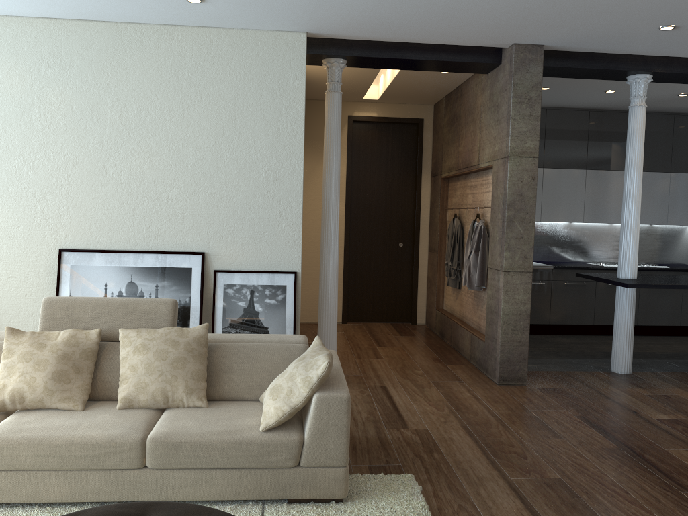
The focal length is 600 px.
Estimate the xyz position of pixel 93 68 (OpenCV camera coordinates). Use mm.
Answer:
(-2038, -1540, 4853)

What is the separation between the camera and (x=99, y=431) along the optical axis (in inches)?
116

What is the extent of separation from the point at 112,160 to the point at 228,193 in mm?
982

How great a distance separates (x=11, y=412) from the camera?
3.23 m

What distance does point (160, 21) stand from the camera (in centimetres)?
480

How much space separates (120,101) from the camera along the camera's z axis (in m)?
4.89

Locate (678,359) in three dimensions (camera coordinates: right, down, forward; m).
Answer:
(3.67, 1.12, 6.55)

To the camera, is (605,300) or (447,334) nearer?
(447,334)

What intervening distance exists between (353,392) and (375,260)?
3425 mm

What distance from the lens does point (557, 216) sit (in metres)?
8.04

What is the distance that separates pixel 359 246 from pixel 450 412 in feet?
12.8

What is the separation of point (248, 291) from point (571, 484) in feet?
9.40

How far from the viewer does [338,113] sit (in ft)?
18.0

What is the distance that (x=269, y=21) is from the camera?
4.72m

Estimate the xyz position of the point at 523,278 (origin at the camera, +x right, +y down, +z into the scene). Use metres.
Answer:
(1.59, 0.18, 5.29)

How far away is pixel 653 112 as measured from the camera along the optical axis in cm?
805

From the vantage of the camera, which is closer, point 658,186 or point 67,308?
point 67,308

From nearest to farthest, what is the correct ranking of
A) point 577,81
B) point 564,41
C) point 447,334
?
1. point 564,41
2. point 577,81
3. point 447,334

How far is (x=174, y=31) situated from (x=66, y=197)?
1.62 m

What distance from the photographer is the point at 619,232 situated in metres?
8.53

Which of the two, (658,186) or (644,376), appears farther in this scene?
(658,186)

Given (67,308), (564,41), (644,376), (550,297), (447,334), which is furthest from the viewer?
(550,297)

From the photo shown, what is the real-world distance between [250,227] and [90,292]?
1.41 m
